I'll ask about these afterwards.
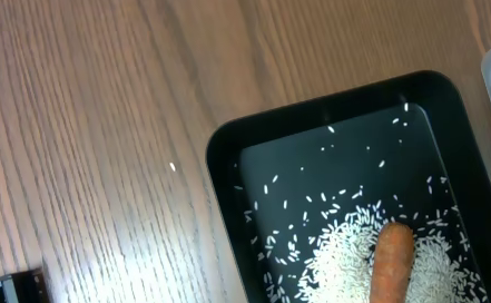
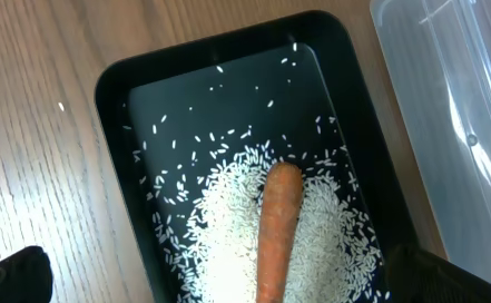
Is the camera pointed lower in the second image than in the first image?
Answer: Yes.
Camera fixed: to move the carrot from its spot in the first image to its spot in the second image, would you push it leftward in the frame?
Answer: Yes.
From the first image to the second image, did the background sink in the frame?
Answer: No.
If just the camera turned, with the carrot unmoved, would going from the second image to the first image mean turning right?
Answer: No.
